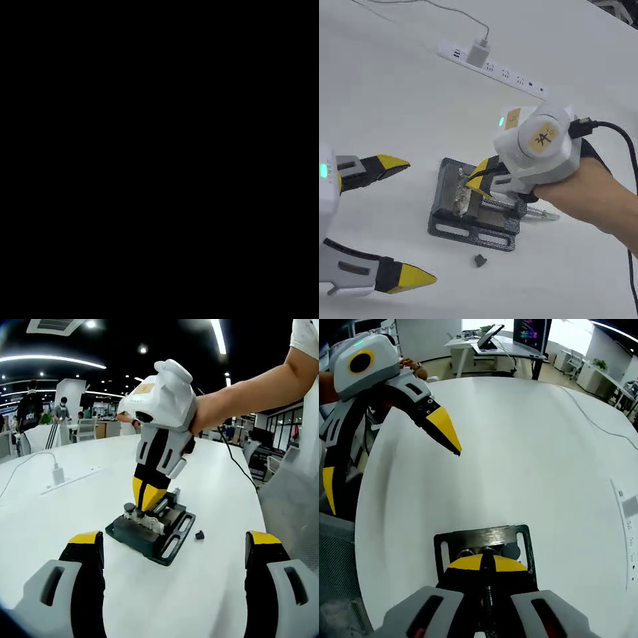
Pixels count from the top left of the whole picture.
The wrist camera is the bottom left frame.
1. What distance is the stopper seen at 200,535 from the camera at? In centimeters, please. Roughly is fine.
25 cm
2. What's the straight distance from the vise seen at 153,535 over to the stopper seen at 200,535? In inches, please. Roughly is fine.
4 in
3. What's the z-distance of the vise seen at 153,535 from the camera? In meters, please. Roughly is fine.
0.20 m
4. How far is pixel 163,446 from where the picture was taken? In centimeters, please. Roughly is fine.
20 cm
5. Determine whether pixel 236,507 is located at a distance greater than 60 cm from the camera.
No
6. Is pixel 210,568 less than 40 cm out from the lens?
Yes
